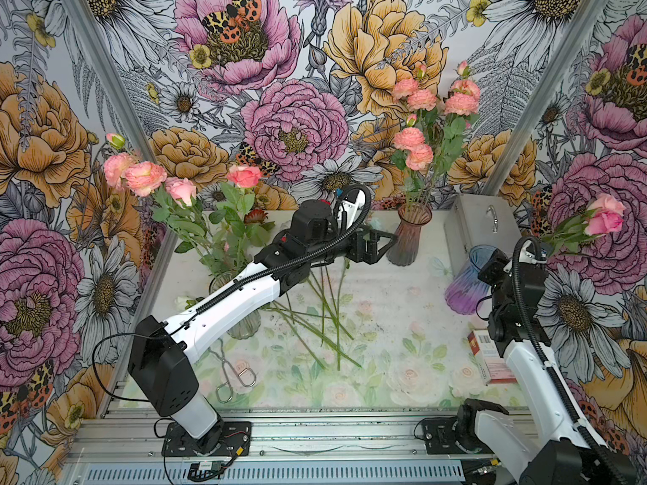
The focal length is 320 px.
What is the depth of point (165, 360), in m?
0.42
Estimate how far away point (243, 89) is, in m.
0.92
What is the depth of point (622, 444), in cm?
69.9
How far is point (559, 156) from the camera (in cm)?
87.5
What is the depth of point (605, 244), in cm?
74.0
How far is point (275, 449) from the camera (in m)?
0.74
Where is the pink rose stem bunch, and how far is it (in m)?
(173, 198), 0.667 m
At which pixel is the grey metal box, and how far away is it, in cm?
(467, 223), 99.5 cm
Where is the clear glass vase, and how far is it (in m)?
(247, 328), 0.902 m
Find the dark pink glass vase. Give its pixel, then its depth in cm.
(411, 215), 98.2 cm
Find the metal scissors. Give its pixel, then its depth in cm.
(224, 394), 82.5 cm
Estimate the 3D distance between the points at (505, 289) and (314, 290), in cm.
54.3
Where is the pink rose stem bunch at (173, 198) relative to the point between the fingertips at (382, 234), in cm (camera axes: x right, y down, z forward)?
-44.3, -7.5, -3.6
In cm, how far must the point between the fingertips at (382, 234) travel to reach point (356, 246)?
11.0
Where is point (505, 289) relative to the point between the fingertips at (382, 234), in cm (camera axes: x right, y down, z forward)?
22.2, 10.8, -7.9
